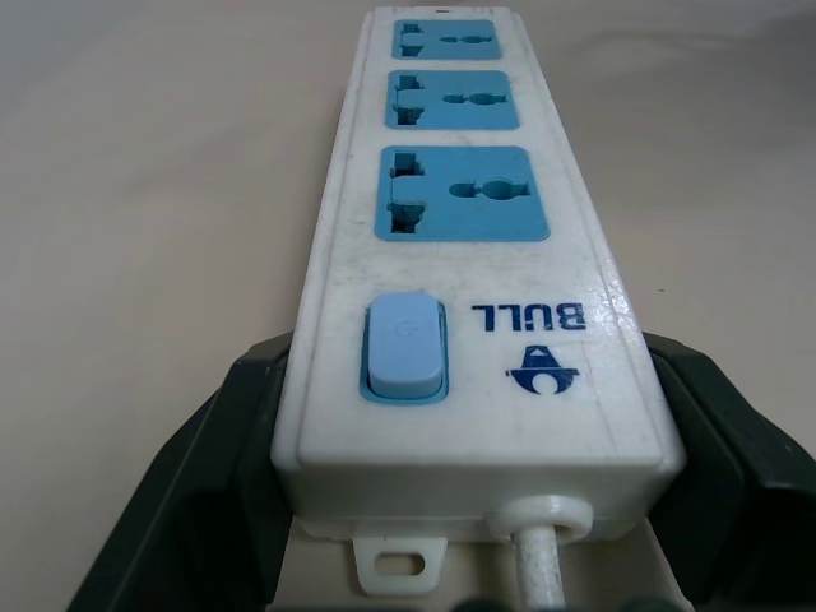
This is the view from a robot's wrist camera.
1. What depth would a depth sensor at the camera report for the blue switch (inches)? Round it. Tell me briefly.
Close to 3 inches.
